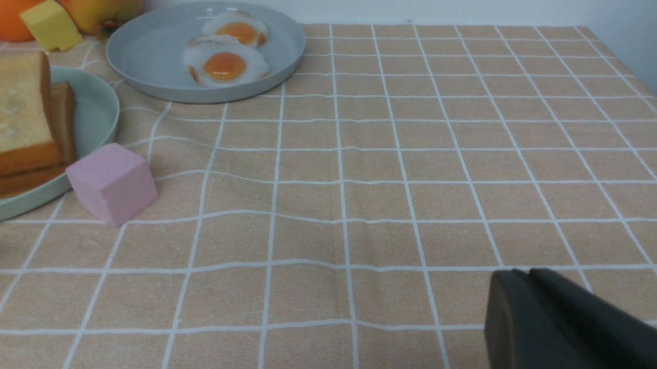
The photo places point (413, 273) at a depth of 11.1 inches.
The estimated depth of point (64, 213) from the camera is 12.2 inches.
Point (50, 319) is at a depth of 9.9 inches.
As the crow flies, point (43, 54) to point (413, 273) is 12.7 inches.
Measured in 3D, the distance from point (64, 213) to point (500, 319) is 11.9 inches.
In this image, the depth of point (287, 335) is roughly 9.8 inches.
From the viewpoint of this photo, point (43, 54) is 14.1 inches away.
